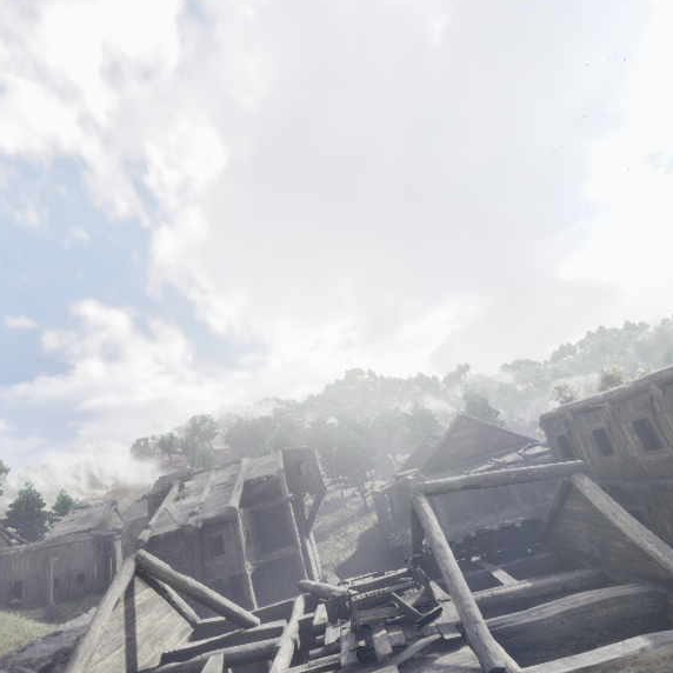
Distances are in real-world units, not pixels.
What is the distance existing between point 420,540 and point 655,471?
7625 millimetres

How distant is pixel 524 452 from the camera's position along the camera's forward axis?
24341 millimetres

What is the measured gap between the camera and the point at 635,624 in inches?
334

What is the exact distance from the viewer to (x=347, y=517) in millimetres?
40811

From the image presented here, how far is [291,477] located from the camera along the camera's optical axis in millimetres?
25114

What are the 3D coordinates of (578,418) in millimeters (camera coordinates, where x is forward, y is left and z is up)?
(14699, -9327, -3246)

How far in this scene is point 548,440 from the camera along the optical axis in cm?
1681

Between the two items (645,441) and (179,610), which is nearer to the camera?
(645,441)

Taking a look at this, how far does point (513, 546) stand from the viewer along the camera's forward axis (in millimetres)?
14271

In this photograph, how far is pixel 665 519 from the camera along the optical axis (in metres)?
11.6

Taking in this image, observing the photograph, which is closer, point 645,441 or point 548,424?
point 645,441

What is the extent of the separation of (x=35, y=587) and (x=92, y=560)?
556 cm

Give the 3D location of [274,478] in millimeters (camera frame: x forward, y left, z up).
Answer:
(22556, 3773, -8729)

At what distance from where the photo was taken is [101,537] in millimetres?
40743

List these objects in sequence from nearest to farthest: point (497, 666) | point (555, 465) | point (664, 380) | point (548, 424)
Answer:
point (497, 666), point (664, 380), point (555, 465), point (548, 424)

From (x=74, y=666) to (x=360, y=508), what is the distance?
37.4 m

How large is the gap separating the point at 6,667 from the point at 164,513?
11077 millimetres

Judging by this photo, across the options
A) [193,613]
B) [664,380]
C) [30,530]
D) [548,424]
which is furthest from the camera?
[30,530]

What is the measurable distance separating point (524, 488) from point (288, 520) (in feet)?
50.1

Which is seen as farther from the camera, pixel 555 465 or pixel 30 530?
pixel 30 530

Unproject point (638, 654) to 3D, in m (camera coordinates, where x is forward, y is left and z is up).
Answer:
(6.43, -5.16, -5.48)

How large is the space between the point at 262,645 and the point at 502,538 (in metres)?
9.23

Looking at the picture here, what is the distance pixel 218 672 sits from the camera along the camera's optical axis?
9.95 meters
